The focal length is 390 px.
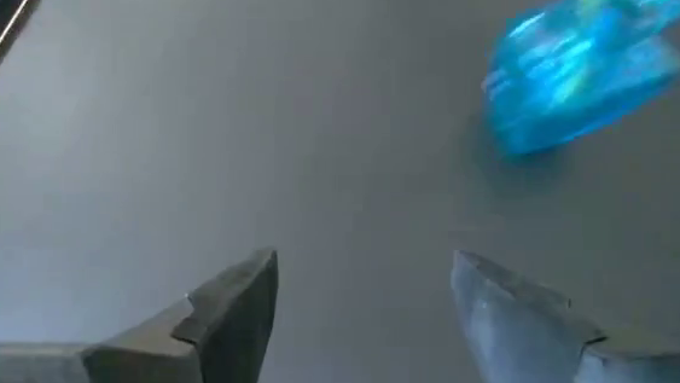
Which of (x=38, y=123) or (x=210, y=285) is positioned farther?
(x=38, y=123)

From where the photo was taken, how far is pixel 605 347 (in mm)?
58

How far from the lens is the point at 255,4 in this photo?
369 millimetres

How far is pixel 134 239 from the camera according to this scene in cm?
30.2

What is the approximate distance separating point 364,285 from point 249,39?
24.1 centimetres

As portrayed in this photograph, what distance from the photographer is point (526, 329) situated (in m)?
0.073

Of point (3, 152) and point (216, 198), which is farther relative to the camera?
point (3, 152)

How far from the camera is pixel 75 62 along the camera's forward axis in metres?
0.366

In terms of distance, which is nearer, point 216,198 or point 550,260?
point 550,260

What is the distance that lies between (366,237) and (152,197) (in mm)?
175

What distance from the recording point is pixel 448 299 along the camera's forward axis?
10.49 inches

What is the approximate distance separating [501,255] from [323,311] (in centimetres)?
13.1

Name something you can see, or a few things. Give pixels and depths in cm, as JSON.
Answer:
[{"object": "blue vase", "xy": [580, 63], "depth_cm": 20.2}]

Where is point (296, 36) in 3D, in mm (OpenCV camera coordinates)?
(-39, -138, 352)

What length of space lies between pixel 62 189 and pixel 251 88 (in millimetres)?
180

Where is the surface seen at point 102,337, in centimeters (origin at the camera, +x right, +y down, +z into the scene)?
(-17.4, 10.7, 27.9)

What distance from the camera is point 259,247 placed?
11.44 inches

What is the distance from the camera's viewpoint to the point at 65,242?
0.306 meters
